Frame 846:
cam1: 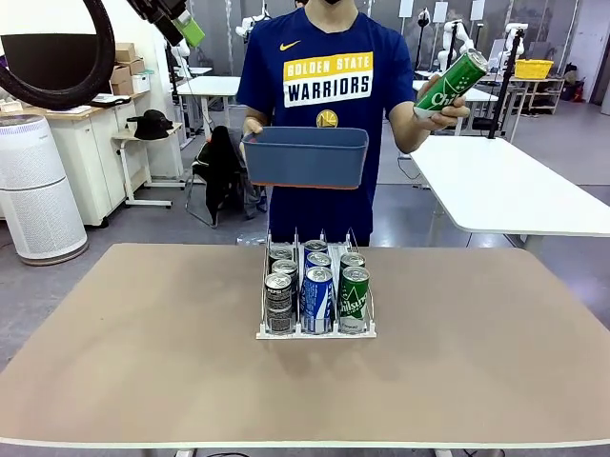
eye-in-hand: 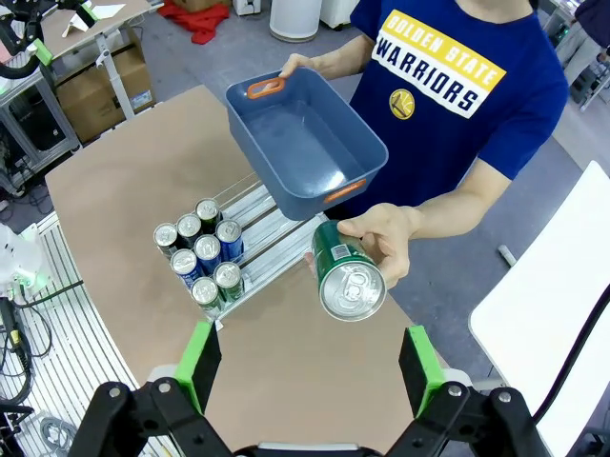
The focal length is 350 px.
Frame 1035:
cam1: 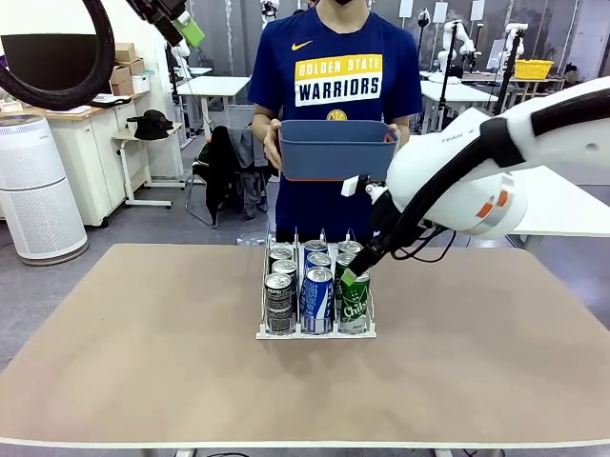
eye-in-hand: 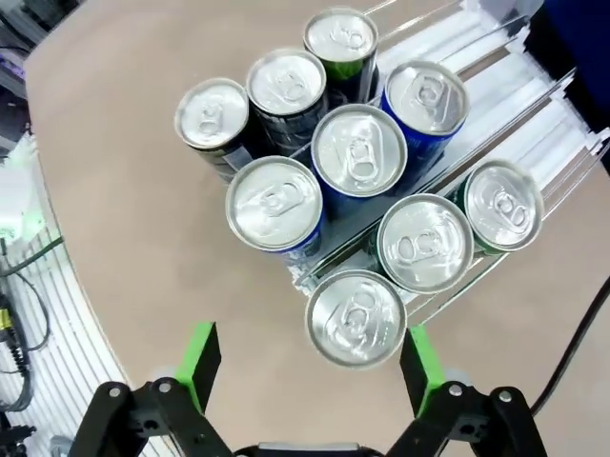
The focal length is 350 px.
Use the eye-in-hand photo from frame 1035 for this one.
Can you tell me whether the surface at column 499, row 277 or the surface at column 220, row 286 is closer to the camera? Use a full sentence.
The surface at column 499, row 277 and the surface at column 220, row 286 differ in depth, and the closer of them is the surface at column 499, row 277.

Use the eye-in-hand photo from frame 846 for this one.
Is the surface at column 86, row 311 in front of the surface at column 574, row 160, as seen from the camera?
yep

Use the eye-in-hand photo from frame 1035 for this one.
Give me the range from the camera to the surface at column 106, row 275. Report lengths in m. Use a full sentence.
The range from the camera to the surface at column 106, row 275 is 0.39 metres.

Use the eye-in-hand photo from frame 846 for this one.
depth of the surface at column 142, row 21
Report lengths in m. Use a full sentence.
The surface at column 142, row 21 appears at a camera distance of 2.77 metres.

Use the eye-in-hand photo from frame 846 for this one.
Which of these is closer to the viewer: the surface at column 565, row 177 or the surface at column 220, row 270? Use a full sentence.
When the surface at column 565, row 177 and the surface at column 220, row 270 are compared by distance to the camera, the closer is the surface at column 220, row 270.

